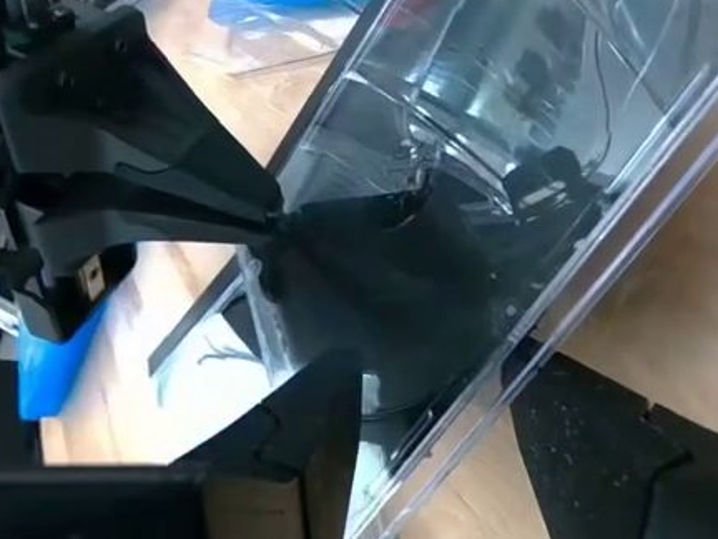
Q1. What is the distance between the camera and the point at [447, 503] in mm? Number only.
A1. 133

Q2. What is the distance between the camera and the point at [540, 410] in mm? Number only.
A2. 87

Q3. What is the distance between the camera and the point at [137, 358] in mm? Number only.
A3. 299

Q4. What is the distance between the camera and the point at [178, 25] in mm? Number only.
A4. 368

